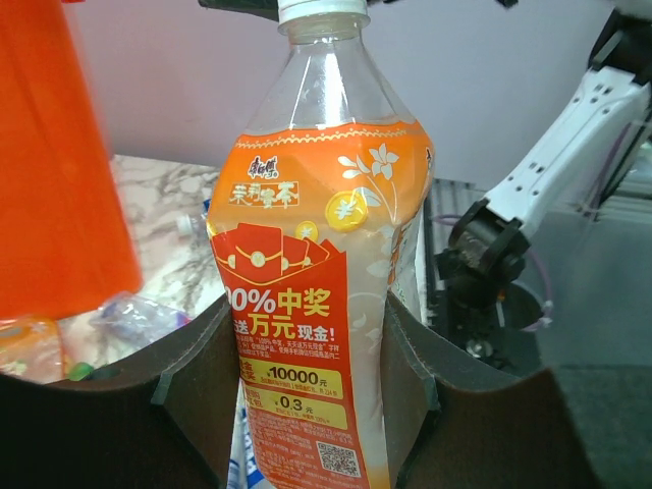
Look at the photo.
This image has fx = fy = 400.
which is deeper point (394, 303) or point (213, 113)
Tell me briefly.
Of point (394, 303) and point (213, 113), the one with the larger depth is point (213, 113).
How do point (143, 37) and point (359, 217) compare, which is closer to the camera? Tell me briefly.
Looking at point (143, 37) and point (359, 217), what sits nearer the lens is point (359, 217).
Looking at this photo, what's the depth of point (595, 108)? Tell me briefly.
Looking through the camera, point (595, 108) is about 16.5 inches away.
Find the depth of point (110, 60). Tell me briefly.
Relative to the camera, point (110, 60) sits at a depth of 28.5 inches.
